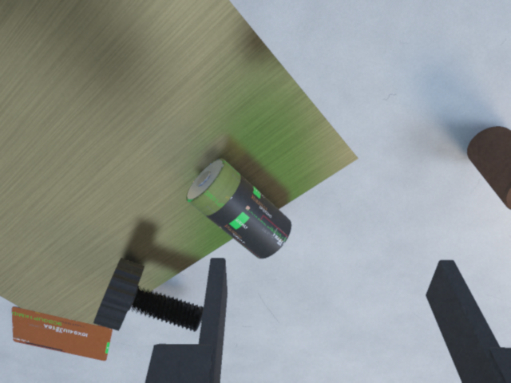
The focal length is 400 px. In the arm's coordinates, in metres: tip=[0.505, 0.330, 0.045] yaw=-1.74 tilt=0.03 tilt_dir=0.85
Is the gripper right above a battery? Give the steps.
Battery: at (239, 209)
Where the gripper would land: (306, 122)
Gap right in the picture ~ -0.037 m
Gap up in the picture ~ -0.041 m
Picture right, in the arm's axes = (cos(yaw), sin(yaw)) = (cos(-1.74), sin(-1.74)) = (-0.168, -0.986)
Picture up, in the arm's axes = (-sin(yaw), cos(yaw)) = (0.986, -0.168)
Move = gap right * picture right + gap up * picture up = -0.037 * (-0.168, -0.986) + (-0.041) * (0.986, -0.168) = (-0.034, 0.043) m
Goal = tip + move = (0.505, 0.330) + (-0.034, 0.043) = (0.471, 0.373) m
Distance to move = sqrt((-0.034)**2 + 0.043**2) = 0.055 m
Lined up (within 0.02 m)? 0.055 >= 0.02, so no
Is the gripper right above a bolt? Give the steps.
Bolt: at (142, 301)
Where the gripper would land: (306, 122)
Gap right in the picture ~ -0.107 m
Gap up in the picture ~ -0.128 m
Picture right, in the arm's axes = (cos(yaw), sin(yaw)) = (cos(-1.74), sin(-1.74)) = (-0.168, -0.986)
Picture up, in the arm's axes = (-sin(yaw), cos(yaw)) = (0.986, -0.168)
Move = gap right * picture right + gap up * picture up = -0.107 * (-0.168, -0.986) + (-0.128) * (0.986, -0.168) = (-0.108, 0.127) m
Goal = tip + move = (0.505, 0.330) + (-0.108, 0.127) = (0.397, 0.457) m
Distance to move = sqrt((-0.108)**2 + 0.127**2) = 0.167 m
Lined up (within 0.02 m)? 0.167 >= 0.02, so no
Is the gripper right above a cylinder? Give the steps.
Cylinder: at (493, 159)
Where the gripper would land: (306, 122)
Gap right in the picture ~ 0.097 m
Gap up in the picture ~ -0.006 m
Picture right, in the arm's axes = (cos(yaw), sin(yaw)) = (cos(-1.74), sin(-1.74)) = (-0.168, -0.986)
Picture up, in the arm's axes = (-sin(yaw), cos(yaw)) = (0.986, -0.168)
Move = gap right * picture right + gap up * picture up = 0.097 * (-0.168, -0.986) + (-0.006) * (0.986, -0.168) = (-0.022, -0.095) m
Goal = tip + move = (0.505, 0.330) + (-0.022, -0.095) = (0.483, 0.235) m
Distance to move = sqrt((-0.022)**2 + (-0.095)**2) = 0.098 m
Lined up (within 0.02 m)? 0.098 >= 0.02, so no
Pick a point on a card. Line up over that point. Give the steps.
Card: at (61, 333)
Where the gripper would land: (306, 122)
Gap right in the picture ~ -0.203 m
Gap up in the picture ~ -0.212 m
Picture right, in the arm's axes = (cos(yaw), sin(yaw)) = (cos(-1.74), sin(-1.74)) = (-0.168, -0.986)
Picture up, in the arm's axes = (-sin(yaw), cos(yaw)) = (0.986, -0.168)
Move = gap right * picture right + gap up * picture up = -0.203 * (-0.168, -0.986) + (-0.212) * (0.986, -0.168) = (-0.175, 0.236) m
Goal = tip + move = (0.505, 0.330) + (-0.175, 0.236) = (0.330, 0.566) m
Distance to move = sqrt((-0.175)**2 + 0.236**2) = 0.294 m
Lined up before moving (within 0.02 m)? 0.294 >= 0.02, so no
